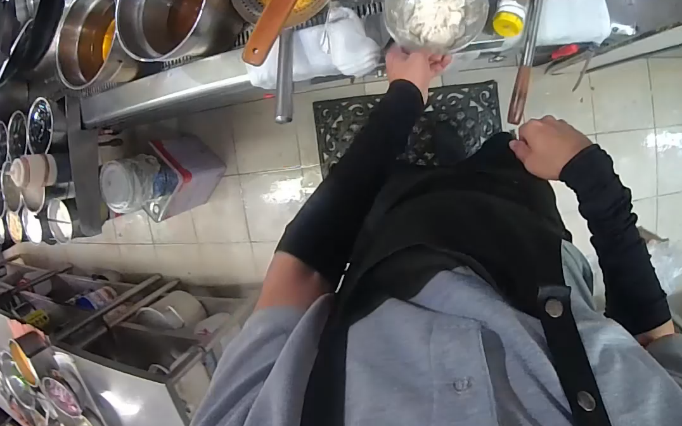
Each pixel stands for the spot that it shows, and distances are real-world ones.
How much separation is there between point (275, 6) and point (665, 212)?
1.762 meters

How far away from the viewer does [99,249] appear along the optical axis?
213.7 centimetres

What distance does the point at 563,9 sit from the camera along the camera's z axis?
0.574 meters

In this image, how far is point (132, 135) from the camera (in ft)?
5.978

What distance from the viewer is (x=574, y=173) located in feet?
1.260

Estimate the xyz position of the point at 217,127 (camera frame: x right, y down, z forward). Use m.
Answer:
(-0.578, -0.374, 1.700)

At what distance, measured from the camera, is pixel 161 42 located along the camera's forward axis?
78.8 cm

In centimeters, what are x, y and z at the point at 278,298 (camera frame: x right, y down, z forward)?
(-6.5, 8.7, 38.9)

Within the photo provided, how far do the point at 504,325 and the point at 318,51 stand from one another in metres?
0.628

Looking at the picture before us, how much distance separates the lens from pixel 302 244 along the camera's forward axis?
1.425ft

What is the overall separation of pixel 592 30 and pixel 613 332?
636mm

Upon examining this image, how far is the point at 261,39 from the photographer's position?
53.5 cm

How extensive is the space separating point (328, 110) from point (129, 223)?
4.462ft

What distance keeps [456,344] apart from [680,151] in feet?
5.789

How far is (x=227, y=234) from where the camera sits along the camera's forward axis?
6.027 ft

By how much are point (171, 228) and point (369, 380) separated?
1.908 m

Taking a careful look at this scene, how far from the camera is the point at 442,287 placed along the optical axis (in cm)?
30.0

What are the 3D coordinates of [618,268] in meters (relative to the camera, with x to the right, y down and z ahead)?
(0.308, 0.074, 0.358)
